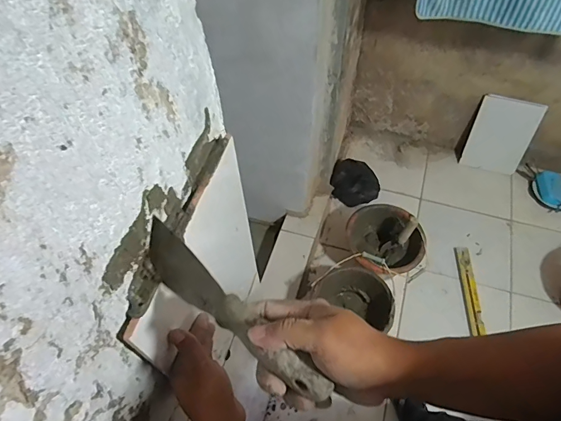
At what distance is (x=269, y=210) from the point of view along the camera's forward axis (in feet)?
6.13

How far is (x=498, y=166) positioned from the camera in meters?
1.82

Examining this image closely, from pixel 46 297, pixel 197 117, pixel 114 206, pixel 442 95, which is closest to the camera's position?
pixel 46 297

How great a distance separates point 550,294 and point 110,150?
67.40 inches

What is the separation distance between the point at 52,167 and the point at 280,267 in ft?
4.16

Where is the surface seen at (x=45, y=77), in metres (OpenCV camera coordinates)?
(-0.125, -0.072, 0.235)

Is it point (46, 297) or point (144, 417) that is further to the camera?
point (144, 417)

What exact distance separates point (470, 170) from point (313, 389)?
1.83 m

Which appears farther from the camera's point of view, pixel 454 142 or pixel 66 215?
pixel 454 142

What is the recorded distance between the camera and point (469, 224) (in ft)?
5.40

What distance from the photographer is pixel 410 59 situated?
163.3 cm

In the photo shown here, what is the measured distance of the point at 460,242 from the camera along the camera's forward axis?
159.6cm

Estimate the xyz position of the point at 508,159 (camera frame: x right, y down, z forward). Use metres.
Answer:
(1.120, -0.247, 1.793)

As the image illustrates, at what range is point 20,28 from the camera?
0.703ft

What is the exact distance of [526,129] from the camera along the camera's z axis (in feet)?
5.58

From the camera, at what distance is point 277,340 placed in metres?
0.27

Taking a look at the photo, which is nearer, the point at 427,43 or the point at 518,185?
the point at 427,43

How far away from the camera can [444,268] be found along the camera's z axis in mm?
1539

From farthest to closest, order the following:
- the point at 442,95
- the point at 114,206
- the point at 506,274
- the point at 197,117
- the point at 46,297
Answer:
1. the point at 442,95
2. the point at 506,274
3. the point at 197,117
4. the point at 114,206
5. the point at 46,297

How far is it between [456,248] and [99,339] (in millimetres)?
1517

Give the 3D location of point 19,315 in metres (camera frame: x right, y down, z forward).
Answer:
(-0.149, 0.062, 0.250)

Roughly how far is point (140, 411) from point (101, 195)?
255mm

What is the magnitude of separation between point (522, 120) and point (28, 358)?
1961 millimetres
